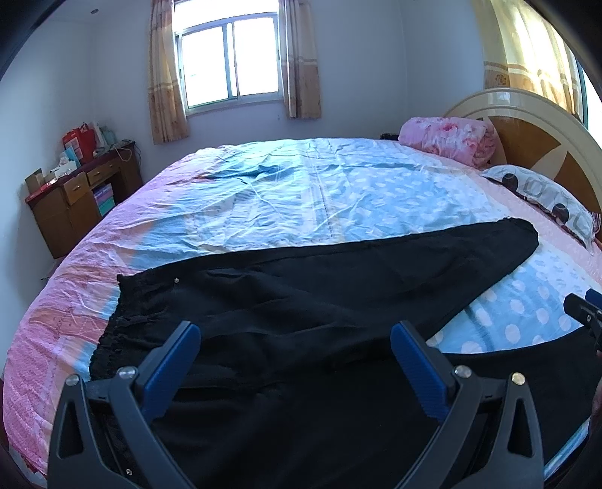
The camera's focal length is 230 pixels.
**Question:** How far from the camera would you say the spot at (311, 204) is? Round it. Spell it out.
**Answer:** Nineteen inches.

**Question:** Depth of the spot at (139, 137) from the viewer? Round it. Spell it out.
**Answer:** Sixty-eight inches.

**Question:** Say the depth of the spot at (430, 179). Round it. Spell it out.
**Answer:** Twenty-four inches.

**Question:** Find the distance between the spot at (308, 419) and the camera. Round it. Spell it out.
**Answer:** Six inches.

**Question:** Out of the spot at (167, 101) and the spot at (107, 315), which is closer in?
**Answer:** The spot at (107, 315).

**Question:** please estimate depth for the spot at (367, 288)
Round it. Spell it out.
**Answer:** Eleven inches.

